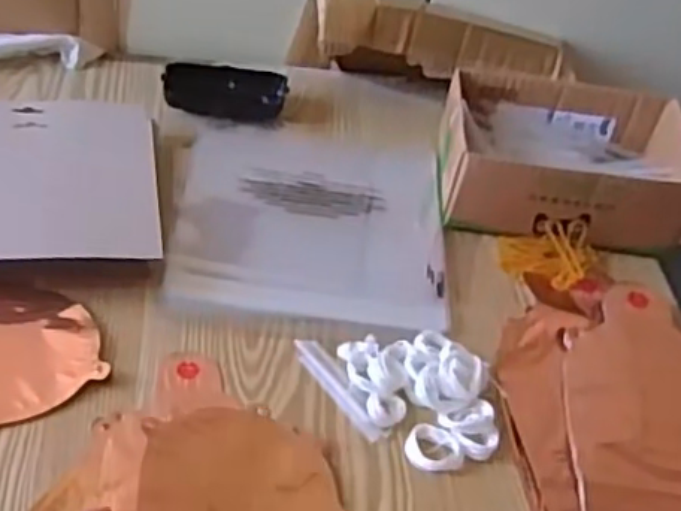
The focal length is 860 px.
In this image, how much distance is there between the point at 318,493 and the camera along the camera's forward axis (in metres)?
0.52

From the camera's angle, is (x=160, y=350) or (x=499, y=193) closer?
(x=160, y=350)

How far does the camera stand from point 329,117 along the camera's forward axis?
2.715 feet

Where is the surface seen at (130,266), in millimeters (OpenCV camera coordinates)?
(-155, 8, 624)

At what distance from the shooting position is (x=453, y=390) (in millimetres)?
574

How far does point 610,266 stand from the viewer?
28.14 inches

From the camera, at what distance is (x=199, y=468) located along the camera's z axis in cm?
49.6

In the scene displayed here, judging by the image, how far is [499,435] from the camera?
568mm

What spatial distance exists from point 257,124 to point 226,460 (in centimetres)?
37.9

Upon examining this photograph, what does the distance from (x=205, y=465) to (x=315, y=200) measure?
0.28m

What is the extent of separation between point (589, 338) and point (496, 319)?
6.5 cm

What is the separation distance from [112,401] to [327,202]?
0.26 m

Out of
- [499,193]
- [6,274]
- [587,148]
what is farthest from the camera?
[587,148]

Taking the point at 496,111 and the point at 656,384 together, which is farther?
the point at 496,111

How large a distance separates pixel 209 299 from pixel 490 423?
211 mm

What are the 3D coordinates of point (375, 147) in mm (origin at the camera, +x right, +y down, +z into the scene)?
(29, -98, 817)

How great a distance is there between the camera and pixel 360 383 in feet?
1.90

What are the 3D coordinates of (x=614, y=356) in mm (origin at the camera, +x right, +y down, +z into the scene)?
(187, 72, 630)

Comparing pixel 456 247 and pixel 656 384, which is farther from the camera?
pixel 456 247

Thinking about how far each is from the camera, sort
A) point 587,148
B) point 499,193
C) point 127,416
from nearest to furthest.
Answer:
point 127,416
point 499,193
point 587,148

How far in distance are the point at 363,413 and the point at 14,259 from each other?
277mm

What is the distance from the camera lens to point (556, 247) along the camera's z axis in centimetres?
71.0

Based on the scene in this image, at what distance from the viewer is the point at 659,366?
2.055ft
